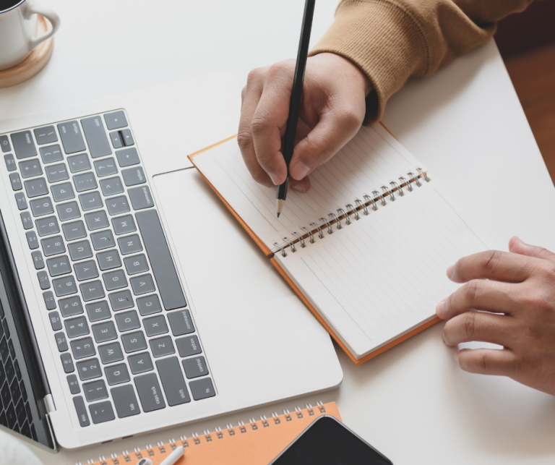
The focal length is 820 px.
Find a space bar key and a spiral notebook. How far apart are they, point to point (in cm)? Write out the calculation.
Space bar key: pixel (160, 259), depth: about 69.6 cm
Spiral notebook: pixel (354, 237), depth: about 70.5 cm
Gap across the image: about 16.5 cm
Depth gap = 70.5 - 69.6 = 0.9 cm
Total distance = sqrt(gap across the image^2 + depth gap^2) = sqrt(16.5^2 + 0.9^2) = 16.5 cm
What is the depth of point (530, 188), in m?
0.733
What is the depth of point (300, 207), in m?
0.721
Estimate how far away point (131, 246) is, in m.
0.700
